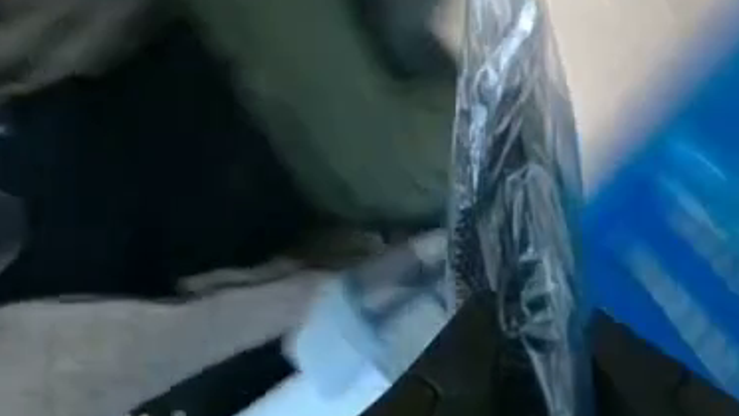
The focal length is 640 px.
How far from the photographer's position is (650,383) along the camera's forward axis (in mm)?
67

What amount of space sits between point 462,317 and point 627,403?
0.031 m

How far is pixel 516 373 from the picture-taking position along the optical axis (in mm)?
80

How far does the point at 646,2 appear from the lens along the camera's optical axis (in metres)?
0.184

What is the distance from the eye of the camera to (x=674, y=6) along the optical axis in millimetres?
177

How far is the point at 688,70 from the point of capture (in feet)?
0.596

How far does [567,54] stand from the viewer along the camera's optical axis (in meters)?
0.219

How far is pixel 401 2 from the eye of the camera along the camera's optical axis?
27.6 cm

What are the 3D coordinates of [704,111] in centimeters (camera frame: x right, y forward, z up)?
(9.5, 16.9, 2.7)

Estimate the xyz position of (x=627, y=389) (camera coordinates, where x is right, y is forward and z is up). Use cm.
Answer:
(2.8, 6.6, -2.0)

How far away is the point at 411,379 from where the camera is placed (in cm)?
7.2
